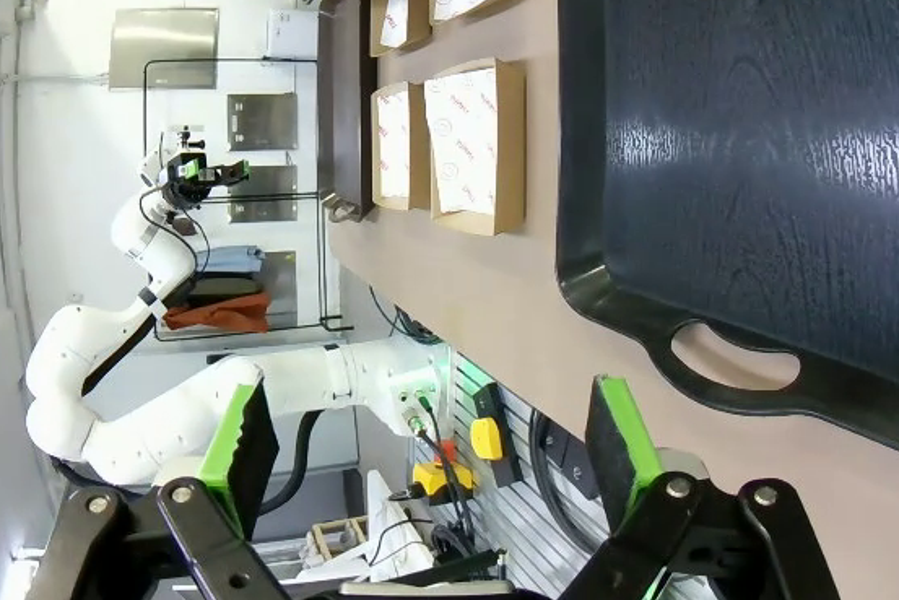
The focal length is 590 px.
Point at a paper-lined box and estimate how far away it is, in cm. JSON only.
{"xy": [399, 106], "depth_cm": 67.5}
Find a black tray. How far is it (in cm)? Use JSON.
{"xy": [748, 168], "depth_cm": 26.3}
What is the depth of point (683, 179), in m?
0.307
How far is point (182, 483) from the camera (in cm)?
9.5
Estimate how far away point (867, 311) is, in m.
0.202
